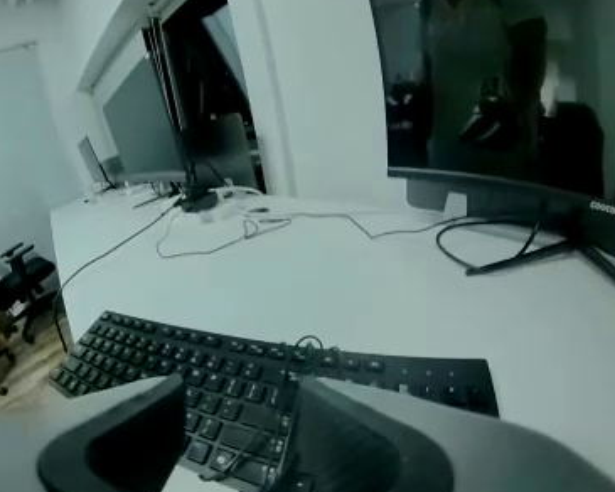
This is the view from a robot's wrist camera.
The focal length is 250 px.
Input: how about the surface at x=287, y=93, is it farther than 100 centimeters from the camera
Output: nope
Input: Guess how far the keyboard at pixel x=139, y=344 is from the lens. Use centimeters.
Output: As far as I can tell, the keyboard at pixel x=139, y=344 is 22.4 centimeters from the camera.
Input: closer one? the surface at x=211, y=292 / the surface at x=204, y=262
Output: Of the surface at x=211, y=292 and the surface at x=204, y=262, the one in front from the camera's view is the surface at x=211, y=292.
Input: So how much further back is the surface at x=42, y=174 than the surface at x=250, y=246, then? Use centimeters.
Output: Compared with the surface at x=250, y=246, the surface at x=42, y=174 is farther from the lens by 99.4 centimeters.
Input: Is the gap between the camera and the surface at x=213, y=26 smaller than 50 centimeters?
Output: nope
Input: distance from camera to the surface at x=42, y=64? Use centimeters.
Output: Measured from the camera, the surface at x=42, y=64 is 118.4 centimeters away.
